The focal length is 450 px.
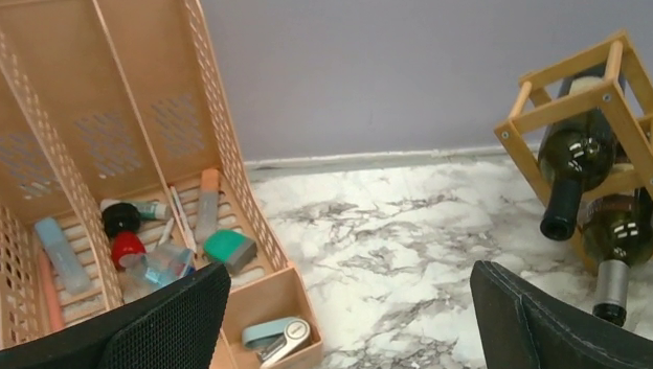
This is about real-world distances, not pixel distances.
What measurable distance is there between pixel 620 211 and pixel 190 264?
17.36 inches

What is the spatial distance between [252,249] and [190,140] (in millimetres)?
170

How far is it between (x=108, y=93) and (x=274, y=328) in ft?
1.006

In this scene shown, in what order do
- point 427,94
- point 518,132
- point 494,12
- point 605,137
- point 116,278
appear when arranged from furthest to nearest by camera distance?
1. point 427,94
2. point 494,12
3. point 116,278
4. point 518,132
5. point 605,137

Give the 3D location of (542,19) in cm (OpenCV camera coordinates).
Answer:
(27.9, -21.4, 57.2)

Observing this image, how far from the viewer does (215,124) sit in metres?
0.580

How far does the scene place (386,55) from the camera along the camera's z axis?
0.588m

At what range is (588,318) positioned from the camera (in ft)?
0.293

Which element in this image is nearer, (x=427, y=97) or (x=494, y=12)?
(x=494, y=12)

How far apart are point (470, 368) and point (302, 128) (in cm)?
38.7

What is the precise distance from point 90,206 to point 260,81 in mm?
247

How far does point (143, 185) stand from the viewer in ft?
1.998

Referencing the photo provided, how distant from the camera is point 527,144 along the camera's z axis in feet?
1.572

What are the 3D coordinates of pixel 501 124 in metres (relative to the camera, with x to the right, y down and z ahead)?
(0.188, -0.064, 0.473)

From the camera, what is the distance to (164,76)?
1.743ft

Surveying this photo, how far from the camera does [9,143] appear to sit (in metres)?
0.505

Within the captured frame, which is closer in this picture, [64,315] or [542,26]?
[64,315]

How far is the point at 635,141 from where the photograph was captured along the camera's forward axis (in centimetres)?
40.3

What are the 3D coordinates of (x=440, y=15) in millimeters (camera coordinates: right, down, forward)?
(140, -207, 557)

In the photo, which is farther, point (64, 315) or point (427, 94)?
point (427, 94)

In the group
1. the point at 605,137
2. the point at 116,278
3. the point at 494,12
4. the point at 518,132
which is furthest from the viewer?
the point at 494,12

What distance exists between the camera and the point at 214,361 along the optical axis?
43.1 cm

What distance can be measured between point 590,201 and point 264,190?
414mm
